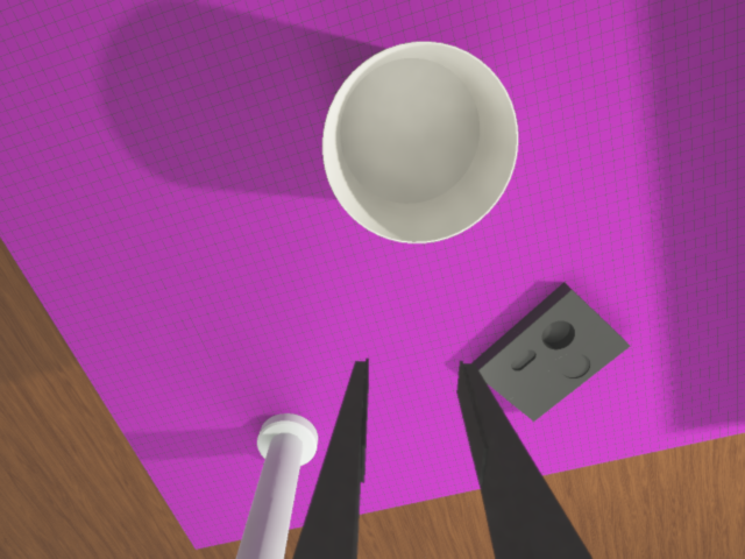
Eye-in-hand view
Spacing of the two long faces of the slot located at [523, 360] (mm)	19 mm
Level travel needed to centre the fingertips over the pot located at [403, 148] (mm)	35 mm
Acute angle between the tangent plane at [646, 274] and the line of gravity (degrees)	90°
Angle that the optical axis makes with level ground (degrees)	67°
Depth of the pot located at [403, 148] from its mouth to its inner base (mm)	139 mm
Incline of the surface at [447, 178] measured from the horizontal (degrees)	0°
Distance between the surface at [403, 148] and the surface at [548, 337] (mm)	328 mm
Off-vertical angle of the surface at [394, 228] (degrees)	1°
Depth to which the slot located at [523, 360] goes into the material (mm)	6 mm
